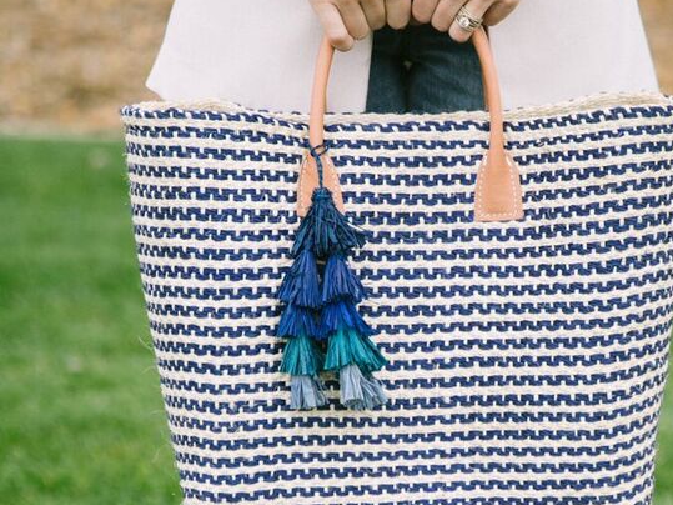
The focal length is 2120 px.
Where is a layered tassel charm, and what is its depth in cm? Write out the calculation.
Location: (326, 311)
Edge pixels: (314, 148), (343, 405)
Size in pixels = sqrt((343 - 314)^2 + (405 - 148)^2) = 259 px
True size ≈ 21.7 cm
Depth = focal length * true size / size in pixels = 2120 * 21.7 / 259 = 177.6 cm
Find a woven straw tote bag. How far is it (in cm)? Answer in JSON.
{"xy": [412, 311], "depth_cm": 180.8}
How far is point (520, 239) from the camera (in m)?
1.802
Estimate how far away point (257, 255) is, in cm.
178.1
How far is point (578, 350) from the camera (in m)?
1.820
